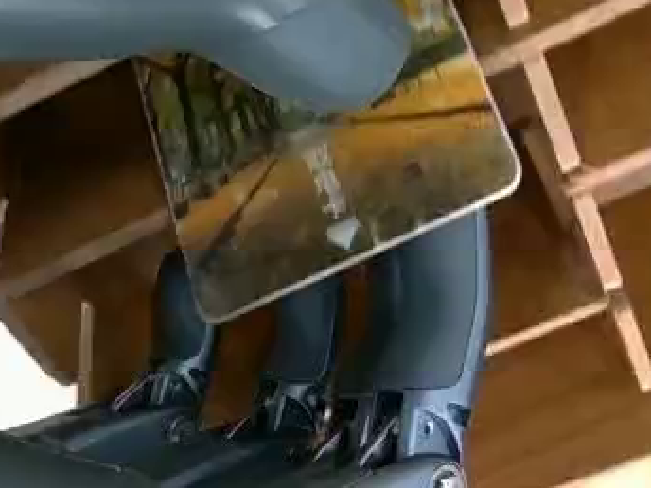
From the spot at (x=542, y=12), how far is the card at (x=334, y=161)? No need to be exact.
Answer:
0.04 m.
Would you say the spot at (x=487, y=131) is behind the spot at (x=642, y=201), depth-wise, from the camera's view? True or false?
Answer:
False.
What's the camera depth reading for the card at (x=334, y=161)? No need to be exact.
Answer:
0.13 m.
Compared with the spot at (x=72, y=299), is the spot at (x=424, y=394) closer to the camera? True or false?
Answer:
True.
